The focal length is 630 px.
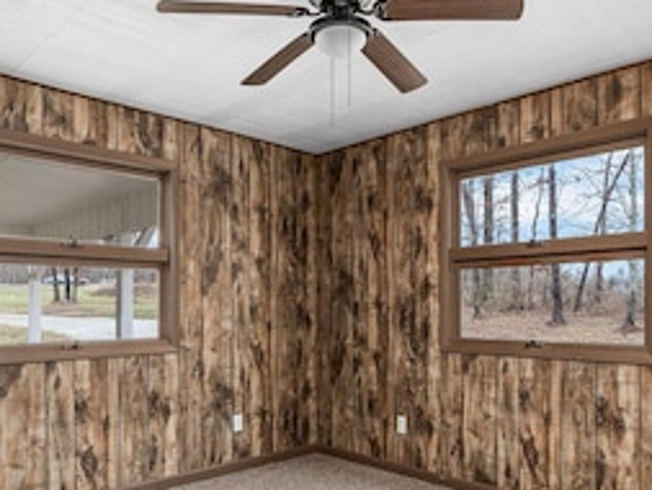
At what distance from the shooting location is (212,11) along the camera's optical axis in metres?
2.16

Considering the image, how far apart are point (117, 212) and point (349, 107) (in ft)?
5.37

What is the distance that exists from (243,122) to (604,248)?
2.46 m

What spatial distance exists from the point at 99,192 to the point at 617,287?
314 cm

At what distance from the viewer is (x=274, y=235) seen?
4.88 metres

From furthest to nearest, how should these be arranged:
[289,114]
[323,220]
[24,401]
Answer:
[323,220] > [289,114] > [24,401]

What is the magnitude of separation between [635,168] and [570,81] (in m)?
0.62

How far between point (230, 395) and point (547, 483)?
2.24 metres

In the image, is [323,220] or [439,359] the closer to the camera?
[439,359]

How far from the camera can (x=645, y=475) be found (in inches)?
120

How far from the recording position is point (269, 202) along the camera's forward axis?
16.0 ft

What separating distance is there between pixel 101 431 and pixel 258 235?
5.77 ft

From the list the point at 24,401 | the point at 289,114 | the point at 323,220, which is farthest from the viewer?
the point at 323,220

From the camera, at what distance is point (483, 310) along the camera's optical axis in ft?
13.1

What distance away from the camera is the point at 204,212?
4.46 m

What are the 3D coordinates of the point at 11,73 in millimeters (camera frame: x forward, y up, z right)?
(3600, 899, -1679)

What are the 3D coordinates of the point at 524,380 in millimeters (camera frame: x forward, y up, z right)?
(3653, -823, 1198)

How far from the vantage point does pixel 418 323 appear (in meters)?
4.30

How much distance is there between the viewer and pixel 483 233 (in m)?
4.03

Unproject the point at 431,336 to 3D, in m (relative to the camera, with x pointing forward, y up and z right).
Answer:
(4.20, -0.64, 0.73)

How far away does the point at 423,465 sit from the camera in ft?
13.7

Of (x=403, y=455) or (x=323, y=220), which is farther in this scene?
(x=323, y=220)
